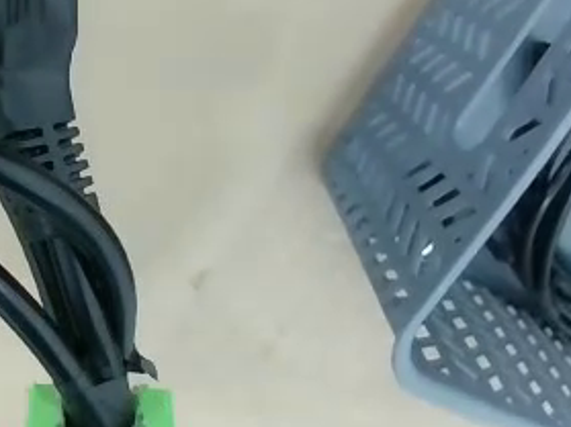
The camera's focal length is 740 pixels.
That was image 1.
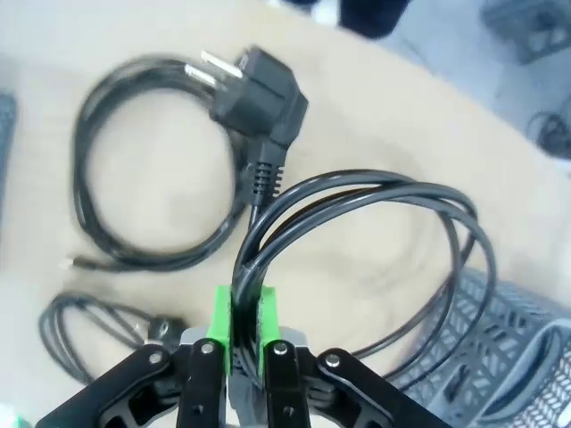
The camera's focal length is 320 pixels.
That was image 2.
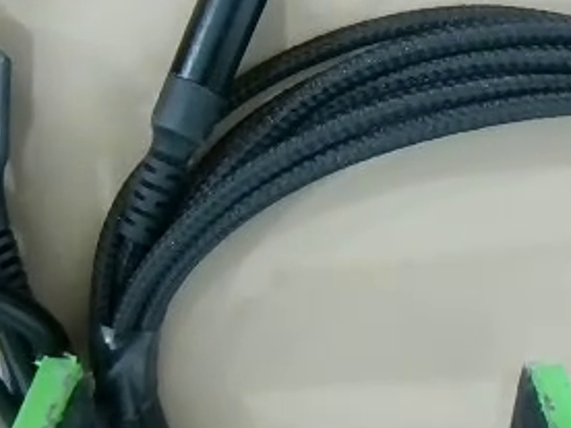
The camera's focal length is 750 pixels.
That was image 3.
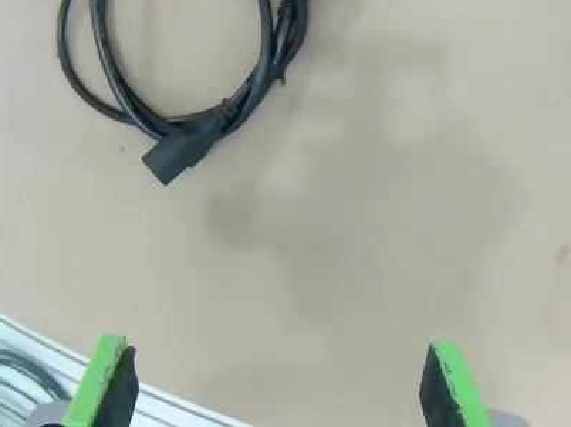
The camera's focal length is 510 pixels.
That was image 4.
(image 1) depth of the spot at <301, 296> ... 37 centimeters
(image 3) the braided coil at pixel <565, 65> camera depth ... 11 centimeters
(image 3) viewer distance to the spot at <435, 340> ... 15 centimeters
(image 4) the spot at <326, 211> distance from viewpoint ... 31 centimeters
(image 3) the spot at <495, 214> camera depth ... 14 centimeters
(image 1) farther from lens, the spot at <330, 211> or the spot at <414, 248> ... the spot at <330, 211>
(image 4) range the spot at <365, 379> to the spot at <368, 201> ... 12 centimeters
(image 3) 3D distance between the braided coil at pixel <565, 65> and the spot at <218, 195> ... 6 centimeters
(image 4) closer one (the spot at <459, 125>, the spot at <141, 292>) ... the spot at <459, 125>
